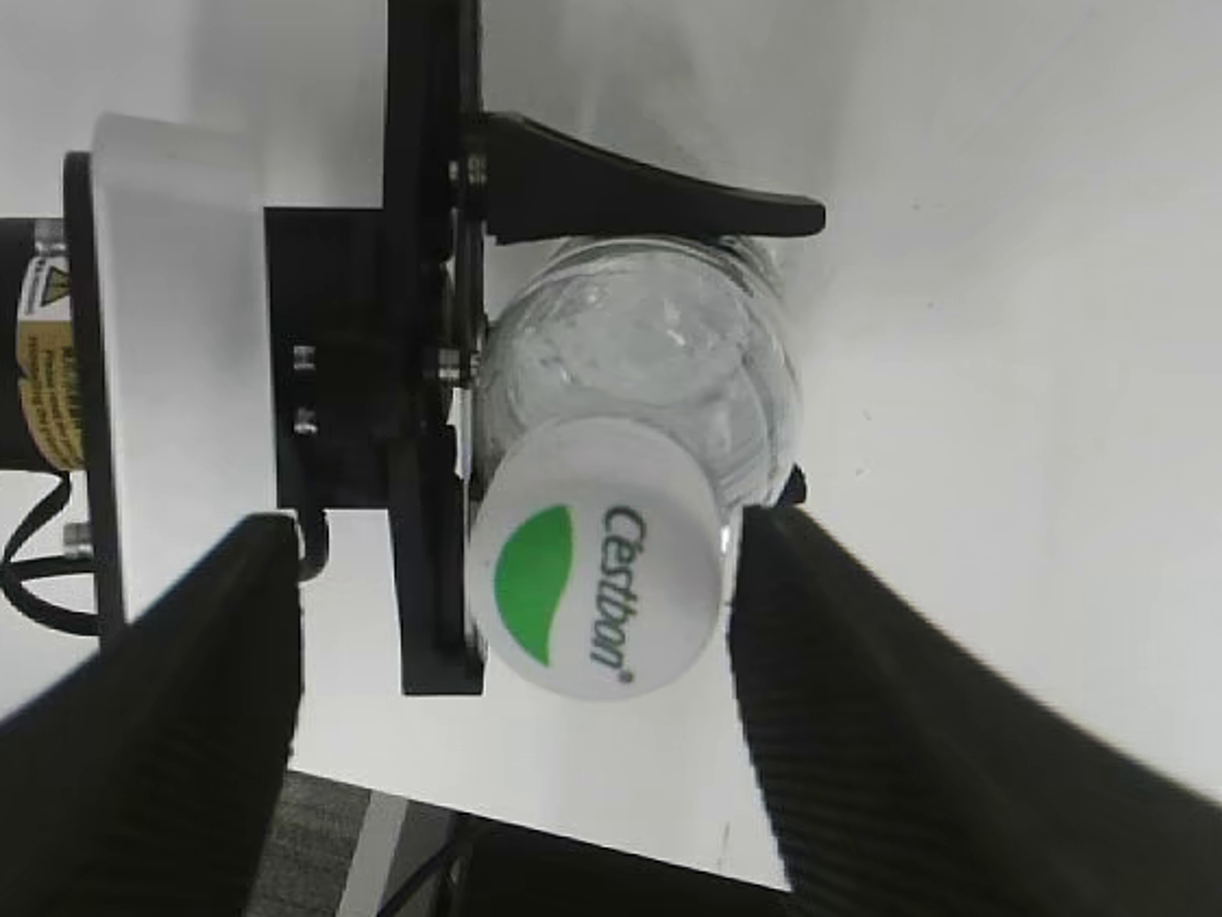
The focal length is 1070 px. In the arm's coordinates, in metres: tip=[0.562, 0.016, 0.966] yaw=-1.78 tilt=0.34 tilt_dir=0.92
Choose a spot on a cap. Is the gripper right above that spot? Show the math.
Cap: at (595, 578)
Where the gripper would land: (542, 551)
Offset right in the image ~ 0.007 m
Offset up in the image ~ -0.004 m
Image right, in the arm's axes = (cos(yaw), sin(yaw)) = (cos(-1.78), sin(-1.78)) = (-0.208, -0.978)
Image up, in the arm's axes = (-sin(yaw), cos(yaw)) = (0.978, -0.208)
Move = offset right * image right + offset up * image up = 0.007 * (-0.208, -0.978) + (-0.004) * (0.978, -0.208) = (-0.005, -0.006) m
Goal = tip + move = (0.562, 0.016) + (-0.005, -0.006) = (0.557, 0.010) m
Length of the move = sqrt((-0.005)**2 + (-0.006)**2) = 0.008 m
Lined up (within 0.02 m)? 0.008 < 0.02, so yes
